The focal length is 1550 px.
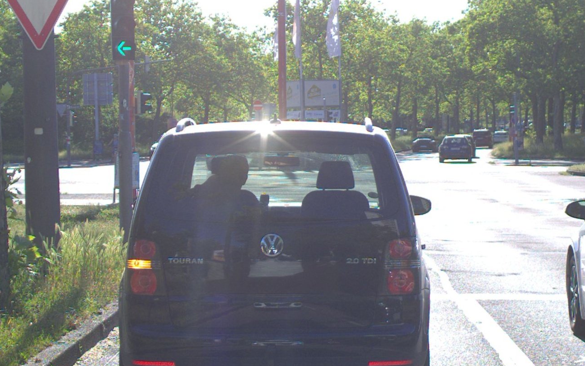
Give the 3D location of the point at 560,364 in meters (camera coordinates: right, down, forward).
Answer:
(1.82, 1.22, 10.51)

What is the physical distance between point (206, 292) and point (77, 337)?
3.20m

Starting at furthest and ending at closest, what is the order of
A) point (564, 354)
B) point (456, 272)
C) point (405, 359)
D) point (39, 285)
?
point (456, 272) > point (39, 285) > point (564, 354) > point (405, 359)

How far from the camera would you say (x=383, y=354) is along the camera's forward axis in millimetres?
7965

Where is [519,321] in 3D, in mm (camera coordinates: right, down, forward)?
(1913, 1161, 13057)

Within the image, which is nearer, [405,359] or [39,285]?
[405,359]

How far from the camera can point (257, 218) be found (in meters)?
9.80

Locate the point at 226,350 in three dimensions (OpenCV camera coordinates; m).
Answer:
(-0.34, 0.85, 7.94)

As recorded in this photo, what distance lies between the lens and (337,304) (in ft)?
26.2

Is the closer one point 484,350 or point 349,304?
point 349,304

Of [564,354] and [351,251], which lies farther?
[564,354]

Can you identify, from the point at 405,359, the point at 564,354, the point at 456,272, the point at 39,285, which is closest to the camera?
the point at 405,359

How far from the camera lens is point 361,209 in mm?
8140

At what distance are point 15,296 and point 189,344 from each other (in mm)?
4528

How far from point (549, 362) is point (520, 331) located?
1758 mm

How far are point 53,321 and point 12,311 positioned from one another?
46cm

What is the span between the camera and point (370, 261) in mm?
8019

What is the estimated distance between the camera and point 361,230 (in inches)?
319

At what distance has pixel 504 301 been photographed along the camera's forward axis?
575 inches

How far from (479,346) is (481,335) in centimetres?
59

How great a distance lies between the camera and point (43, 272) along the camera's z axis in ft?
42.3

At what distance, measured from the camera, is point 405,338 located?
7978mm

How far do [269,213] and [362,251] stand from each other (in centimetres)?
200
